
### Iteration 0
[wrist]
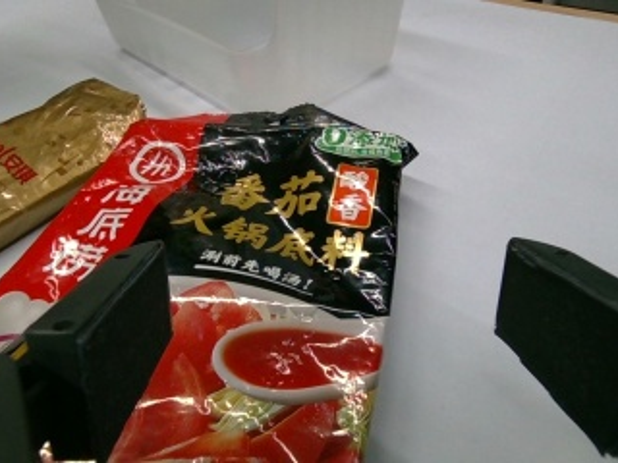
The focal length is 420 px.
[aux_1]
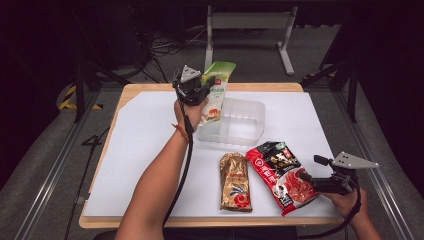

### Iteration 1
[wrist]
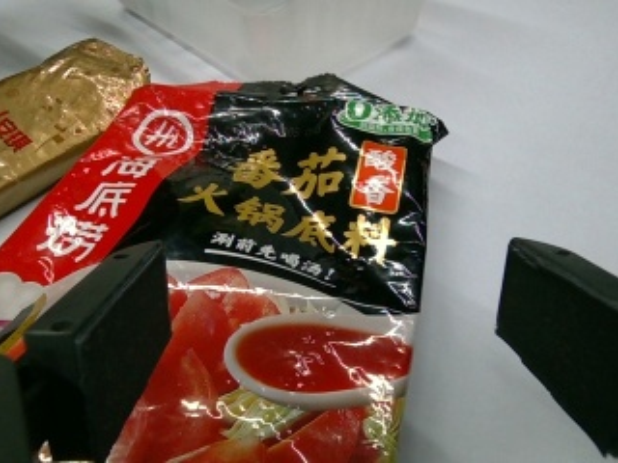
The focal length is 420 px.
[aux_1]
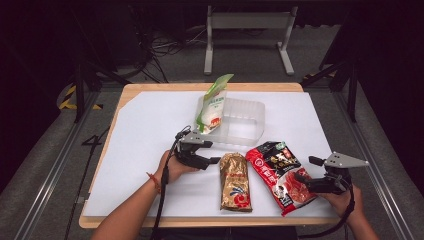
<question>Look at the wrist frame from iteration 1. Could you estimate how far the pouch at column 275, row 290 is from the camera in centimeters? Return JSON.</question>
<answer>{"answer_cm": 12.2}</answer>
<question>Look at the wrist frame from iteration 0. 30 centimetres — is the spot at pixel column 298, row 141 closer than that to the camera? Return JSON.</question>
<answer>{"answer": true}</answer>
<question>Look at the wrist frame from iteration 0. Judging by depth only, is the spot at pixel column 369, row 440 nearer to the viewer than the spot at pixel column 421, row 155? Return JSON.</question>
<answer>{"answer": true}</answer>
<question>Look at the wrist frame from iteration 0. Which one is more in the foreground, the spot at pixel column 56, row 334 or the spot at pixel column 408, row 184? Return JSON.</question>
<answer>{"answer": "spot at pixel column 56, row 334"}</answer>
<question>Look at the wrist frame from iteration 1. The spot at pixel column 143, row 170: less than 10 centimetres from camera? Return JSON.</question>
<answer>{"answer": false}</answer>
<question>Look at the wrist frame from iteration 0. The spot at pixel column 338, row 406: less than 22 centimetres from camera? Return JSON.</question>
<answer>{"answer": true}</answer>
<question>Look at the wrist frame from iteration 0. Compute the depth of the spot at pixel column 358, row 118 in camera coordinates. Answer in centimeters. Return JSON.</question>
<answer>{"answer_cm": 26.5}</answer>
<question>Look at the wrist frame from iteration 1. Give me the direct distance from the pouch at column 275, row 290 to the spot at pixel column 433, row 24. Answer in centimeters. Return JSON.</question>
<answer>{"answer_cm": 26.2}</answer>
